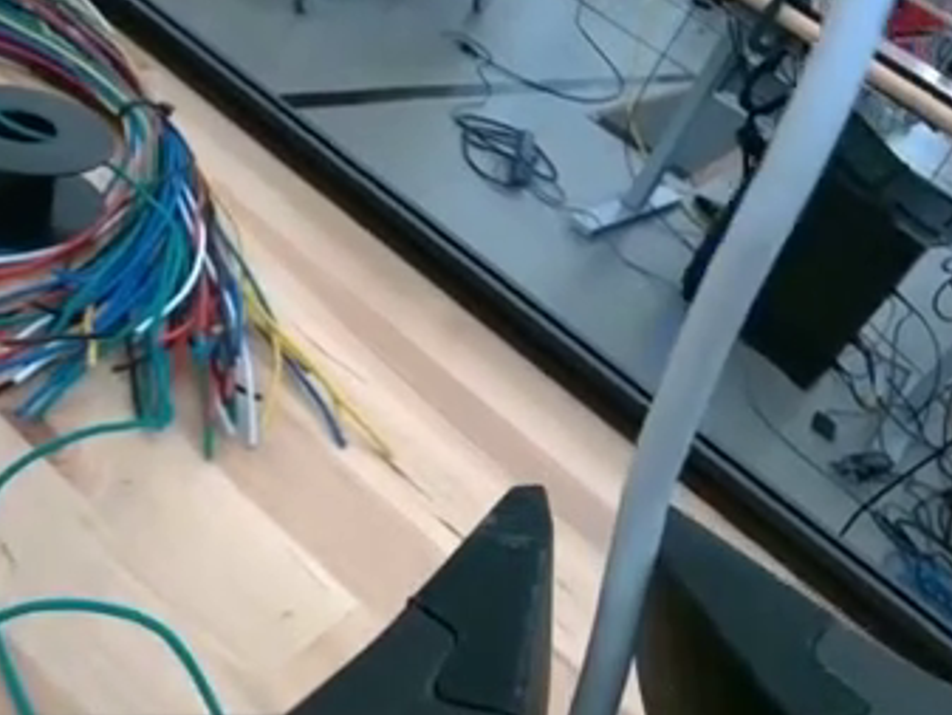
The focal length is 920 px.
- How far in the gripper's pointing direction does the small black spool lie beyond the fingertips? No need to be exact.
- around 246 mm
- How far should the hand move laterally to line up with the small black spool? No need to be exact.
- 198 mm to the left
